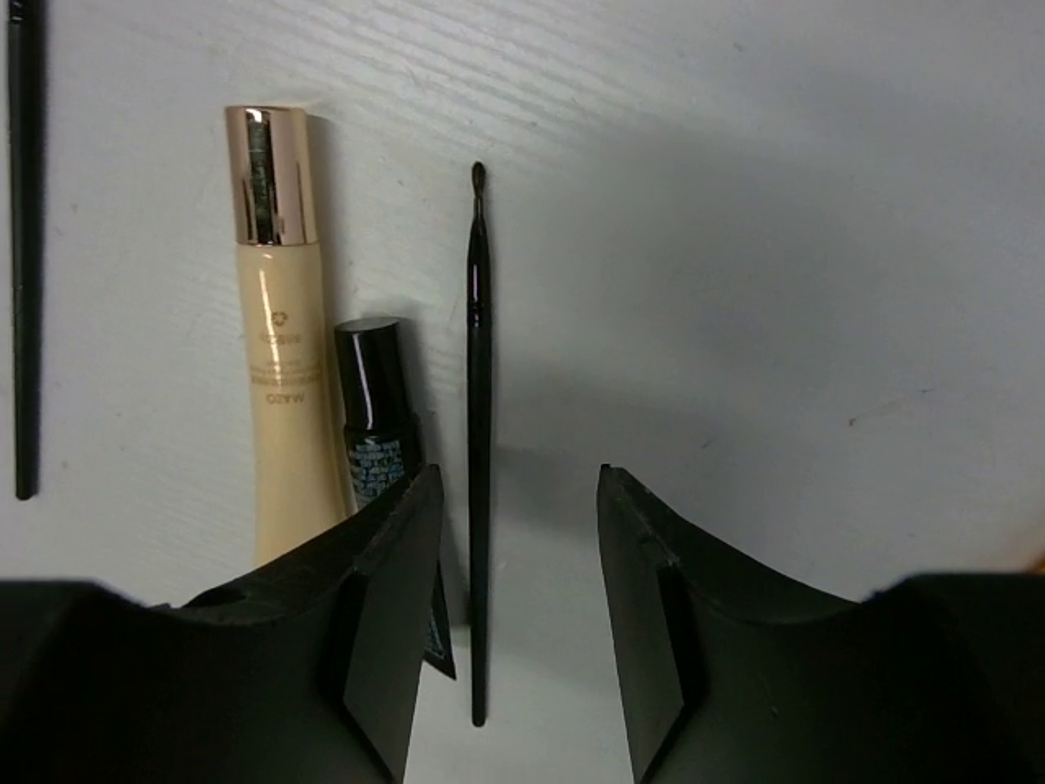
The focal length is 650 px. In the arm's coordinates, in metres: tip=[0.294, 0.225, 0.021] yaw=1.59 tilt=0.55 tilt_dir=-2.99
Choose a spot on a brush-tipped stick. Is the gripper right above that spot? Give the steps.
Brush-tipped stick: at (479, 441)
Spot straight below the gripper: (524, 447)
Error right in the picture ≈ -0.012 m
Error up in the picture ≈ 0.002 m
Picture right, in the arm's axes = (cos(yaw), sin(yaw)) = (cos(1.59), sin(1.59)) = (-0.019, 1.000)
Picture up, in the arm's axes = (-sin(yaw), cos(yaw)) = (-1.000, -0.019)
Move = error right × picture right + error up × picture up = -0.012 × (-0.019, 1.000) + 0.002 × (-1.000, -0.019) = (-0.002, -0.012) m
Goal = tip + move = (0.294, 0.225) + (-0.002, -0.012) = (0.292, 0.213) m
Distance to move = √((-0.002)² + (-0.012)²) = 0.012 m
Lined up (within 0.02 m)? 0.012 < 0.02, so yes
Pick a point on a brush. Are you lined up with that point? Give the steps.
Brush: at (479, 376)
Spot straight below the gripper: (524, 447)
Error right in the picture ≈ -0.011 m
Error up in the picture ≈ 0.020 m
Picture right, in the arm's axes = (cos(yaw), sin(yaw)) = (cos(1.59), sin(1.59)) = (-0.019, 1.000)
Picture up, in the arm's axes = (-sin(yaw), cos(yaw)) = (-1.000, -0.019)
Move = error right × picture right + error up × picture up = -0.011 × (-0.019, 1.000) + 0.020 × (-1.000, -0.019) = (-0.020, -0.011) m
Goal = tip + move = (0.294, 0.225) + (-0.020, -0.011) = (0.274, 0.214) m
Distance to move = √((-0.020)² + (-0.011)²) = 0.023 m
Lined up (within 0.02 m)? 0.023 ≥ 0.02, so no
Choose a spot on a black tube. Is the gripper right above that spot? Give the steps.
Black tube: at (376, 400)
Spot straight below the gripper: (524, 447)
Error right in the picture ≈ -0.034 m
Error up in the picture ≈ 0.017 m
Picture right, in the arm's axes = (cos(yaw), sin(yaw)) = (cos(1.59), sin(1.59)) = (-0.019, 1.000)
Picture up, in the arm's axes = (-sin(yaw), cos(yaw)) = (-1.000, -0.019)
Move = error right × picture right + error up × picture up = -0.034 × (-0.019, 1.000) + 0.017 × (-1.000, -0.019) = (-0.016, -0.034) m
Goal = tip + move = (0.294, 0.225) + (-0.016, -0.034) = (0.278, 0.191) m
Distance to move = √((-0.016)² + (-0.034)²) = 0.038 m
Lined up (within 0.02 m)? 0.038 ≥ 0.02, so no
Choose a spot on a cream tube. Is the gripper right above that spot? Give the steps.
Cream tube: at (286, 376)
Spot straight below the gripper: (524, 447)
Error right in the picture ≈ -0.055 m
Error up in the picture ≈ 0.023 m
Picture right, in the arm's axes = (cos(yaw), sin(yaw)) = (cos(1.59), sin(1.59)) = (-0.019, 1.000)
Picture up, in the arm's axes = (-sin(yaw), cos(yaw)) = (-1.000, -0.019)
Move = error right × picture right + error up × picture up = -0.055 × (-0.019, 1.000) + 0.023 × (-1.000, -0.019) = (-0.022, -0.055) m
Goal = tip + move = (0.294, 0.225) + (-0.022, -0.055) = (0.272, 0.170) m
Distance to move = √((-0.022)² + (-0.055)²) = 0.059 m
Lined up (within 0.02 m)? 0.059 ≥ 0.02, so no
